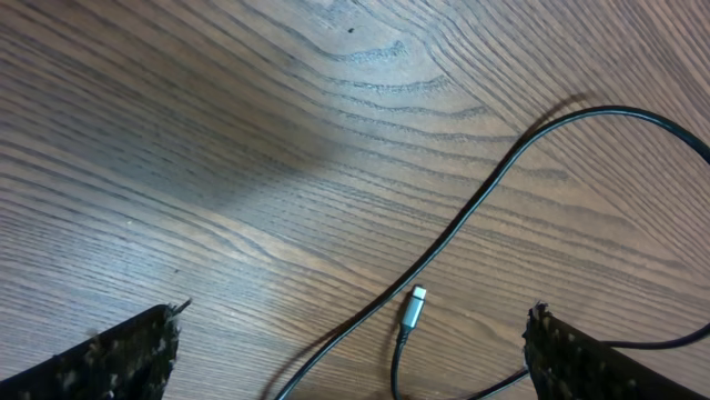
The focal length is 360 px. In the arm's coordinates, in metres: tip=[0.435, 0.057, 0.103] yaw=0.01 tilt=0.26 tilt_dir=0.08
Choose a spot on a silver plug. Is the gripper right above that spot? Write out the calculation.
Silver plug: pixel (414, 309)
Where the gripper would land: (302, 178)
Gap right in the picture ≈ 0.072 m
Gap up in the picture ≈ -0.103 m
Picture right, in the arm's axes = (cos(yaw), sin(yaw)) = (cos(0.01), sin(0.01)) = (1.000, 0.010)
Picture up, in the arm's axes = (-sin(yaw), cos(yaw)) = (-0.010, 1.000)
Move = gap right * picture right + gap up * picture up = 0.072 * (1.000, 0.010) + (-0.103) * (-0.010, 1.000) = (0.073, -0.102) m
Target = tip + move = (0.435, 0.057) + (0.073, -0.102) = (0.508, -0.045) m
Length of the move = sqrt(0.073^2 + (-0.102)^2) = 0.125 m
Lined up (within 0.02 m)? 0.125 >= 0.02, so no
